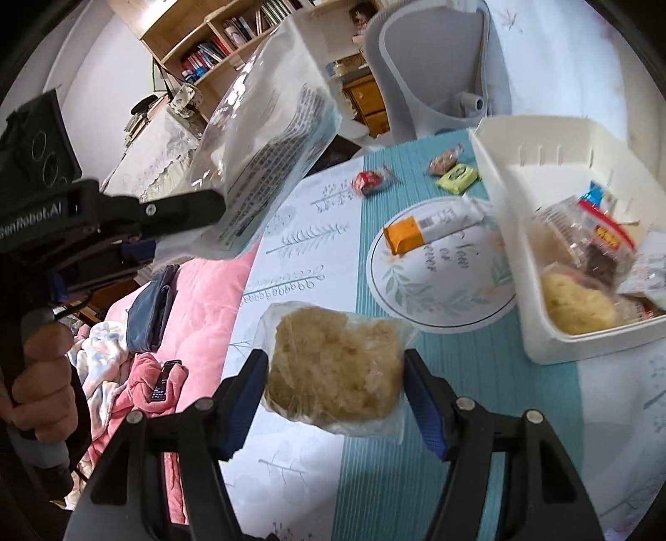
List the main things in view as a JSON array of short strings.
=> ["white plastic bin", "wrapped snacks", "round patterned plate or mat", "clear plastic bag", "patterned tablecloth", "grey chair", "bookshelf", "pink bedding", "black gripper", "hand"]
Tell me how far it is between the yellow-green packet @ (x=458, y=178) and the orange-ended snack bar @ (x=429, y=227). (in cm) Reply in plain English.
=> Straight-line distance, the yellow-green packet @ (x=458, y=178) to the orange-ended snack bar @ (x=429, y=227): 10.8 cm.
farther from camera: the orange-ended snack bar @ (x=429, y=227) or the spot at (x=396, y=78)? Answer in a sentence.
=> Of the orange-ended snack bar @ (x=429, y=227) and the spot at (x=396, y=78), the one farther from the camera is the spot at (x=396, y=78).
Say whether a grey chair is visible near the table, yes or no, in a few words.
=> Yes, a grey chair is visible.
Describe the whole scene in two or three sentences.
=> A table with a leafy white and teal cloth holds wrapped snacks, a round patterned piece and a white bin with more packets inside. Black gripper parts reach in from the edges, with a hand and a clear plastic bag on the left. Behind the table are a grey chair, a bookshelf and pink bedding.
For the yellow-green packet @ (x=458, y=178) and the patterned plate @ (x=441, y=271), which is farther from the camera? Answer in a sentence.
=> Checking the yellow-green packet @ (x=458, y=178) against the patterned plate @ (x=441, y=271), the farther from the camera turns out to be the yellow-green packet.
What is the true 3D distance from the patterned plate @ (x=441, y=271) to the spot at (x=209, y=345) in cm? Answer in a sentence.
=> A straight line from the patterned plate @ (x=441, y=271) to the spot at (x=209, y=345) would be 58.3 cm long.
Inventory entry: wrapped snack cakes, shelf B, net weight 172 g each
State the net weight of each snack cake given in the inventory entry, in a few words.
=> 172 g each
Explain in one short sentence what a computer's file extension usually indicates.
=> It usually indicates the file's format, such as .txt for plain text.
